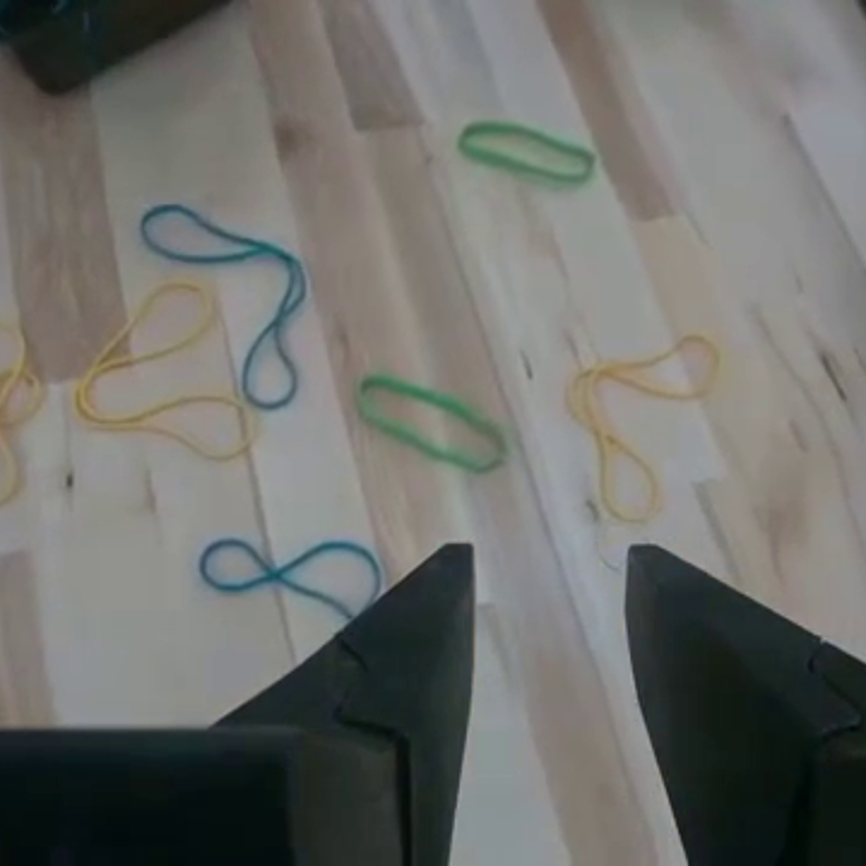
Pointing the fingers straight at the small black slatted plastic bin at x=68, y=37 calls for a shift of 21 centimetres left and 11 centimetres up.
